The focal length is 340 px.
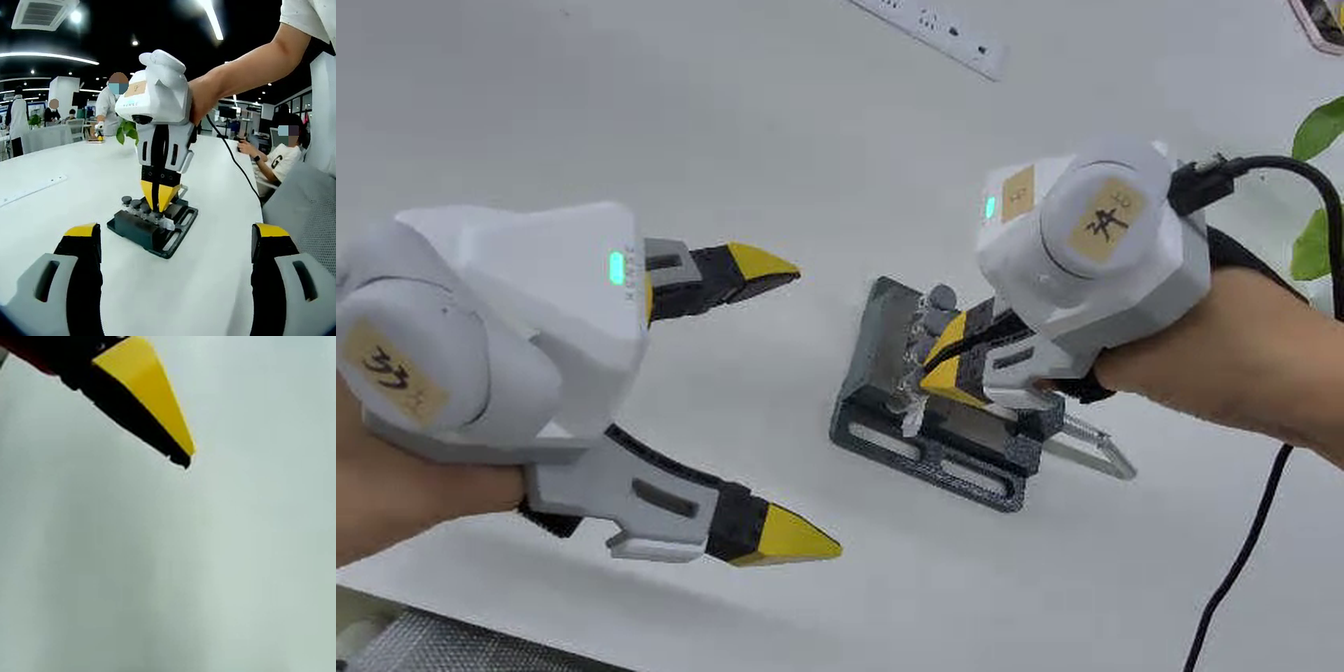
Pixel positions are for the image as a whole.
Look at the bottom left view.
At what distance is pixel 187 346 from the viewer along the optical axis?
1.074 feet

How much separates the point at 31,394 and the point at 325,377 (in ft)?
0.924

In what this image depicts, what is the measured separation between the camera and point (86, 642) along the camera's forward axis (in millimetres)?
185

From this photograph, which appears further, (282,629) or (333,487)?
(333,487)

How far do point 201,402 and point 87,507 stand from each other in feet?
0.428

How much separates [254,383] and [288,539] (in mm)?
157

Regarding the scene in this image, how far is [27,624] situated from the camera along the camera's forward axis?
192 millimetres

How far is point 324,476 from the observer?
0.793ft

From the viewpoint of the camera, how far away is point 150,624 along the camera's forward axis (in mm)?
190

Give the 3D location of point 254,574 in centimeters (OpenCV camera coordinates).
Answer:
(5.4, 4.2, 20.3)

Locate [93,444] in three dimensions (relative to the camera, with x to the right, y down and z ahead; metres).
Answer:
(-0.056, -0.048, 0.261)

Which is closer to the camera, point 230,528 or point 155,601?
point 155,601

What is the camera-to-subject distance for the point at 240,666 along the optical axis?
17.5 cm

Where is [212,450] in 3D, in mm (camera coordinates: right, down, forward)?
(33, -41, 253)

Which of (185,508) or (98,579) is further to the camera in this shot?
(185,508)

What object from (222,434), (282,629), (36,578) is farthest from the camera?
(222,434)

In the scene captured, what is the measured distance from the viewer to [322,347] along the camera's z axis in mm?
336

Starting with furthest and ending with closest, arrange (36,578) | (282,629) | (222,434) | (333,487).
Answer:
(222,434)
(333,487)
(36,578)
(282,629)

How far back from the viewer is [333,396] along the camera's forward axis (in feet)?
0.955

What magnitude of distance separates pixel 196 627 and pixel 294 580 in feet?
0.227

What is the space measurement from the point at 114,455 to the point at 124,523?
5.9cm

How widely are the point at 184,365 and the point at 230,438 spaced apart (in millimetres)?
101

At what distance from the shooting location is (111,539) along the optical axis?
0.718ft
